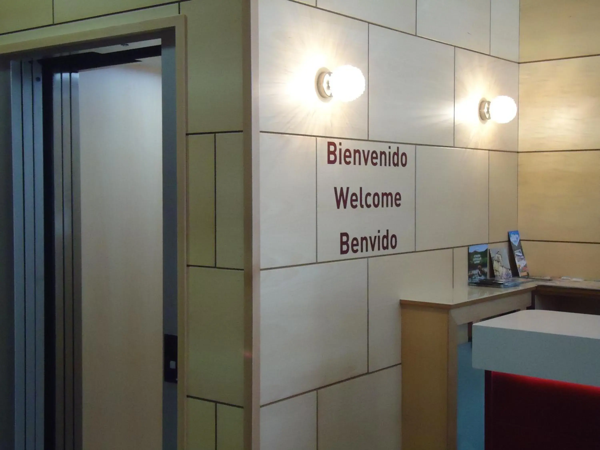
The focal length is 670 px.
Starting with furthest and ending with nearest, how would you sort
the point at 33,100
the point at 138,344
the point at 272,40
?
the point at 138,344, the point at 33,100, the point at 272,40

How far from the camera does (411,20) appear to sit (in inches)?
143

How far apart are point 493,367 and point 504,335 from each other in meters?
0.11

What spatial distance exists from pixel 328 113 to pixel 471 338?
139cm

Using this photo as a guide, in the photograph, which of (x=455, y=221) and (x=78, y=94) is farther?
(x=455, y=221)

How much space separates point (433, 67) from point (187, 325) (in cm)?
203

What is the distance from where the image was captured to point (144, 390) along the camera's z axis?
3.97 metres

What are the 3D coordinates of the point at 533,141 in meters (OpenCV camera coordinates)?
(1.60, -0.57, 4.62)

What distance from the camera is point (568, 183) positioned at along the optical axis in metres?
4.53

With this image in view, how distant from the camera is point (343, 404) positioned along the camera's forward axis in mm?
3184

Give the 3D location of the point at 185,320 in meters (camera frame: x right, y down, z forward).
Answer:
(-0.47, 0.39, 2.78)

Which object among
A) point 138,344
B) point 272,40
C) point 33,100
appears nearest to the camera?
point 272,40

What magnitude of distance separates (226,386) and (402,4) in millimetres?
2171

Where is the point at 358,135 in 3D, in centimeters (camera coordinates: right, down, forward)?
(28, -44, 328)

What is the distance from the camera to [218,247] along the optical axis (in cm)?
270

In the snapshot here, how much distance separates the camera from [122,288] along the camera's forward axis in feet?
12.6

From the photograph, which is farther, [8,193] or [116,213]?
[116,213]

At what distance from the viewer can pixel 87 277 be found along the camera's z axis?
3568 mm

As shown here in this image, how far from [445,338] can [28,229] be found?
208 cm

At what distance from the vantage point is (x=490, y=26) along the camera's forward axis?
4332mm

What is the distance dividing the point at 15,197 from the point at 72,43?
780 mm

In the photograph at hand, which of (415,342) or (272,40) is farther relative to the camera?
(415,342)

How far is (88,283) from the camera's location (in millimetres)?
3570
